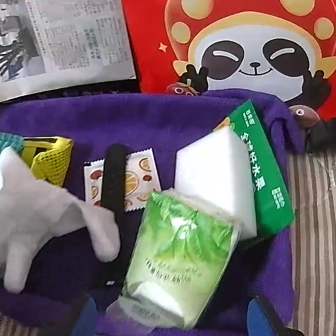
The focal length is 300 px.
estimated depth of the towel at pixel (x=165, y=118) (mm): 291
more distant of pixel (x=52, y=6) / pixel (x=216, y=269): pixel (x=52, y=6)
pixel (x=20, y=217) vs pixel (x=170, y=245) farther: pixel (x=20, y=217)
pixel (x=25, y=250) distance from viewpoint (mm): 198
pixel (x=311, y=64) depth (from camera) (mm): 235
pixel (x=329, y=246) camera distance (mm): 208
estimated 3D distance, pixel (x=311, y=64) to the towel at pixel (x=165, y=118) (mm): 145
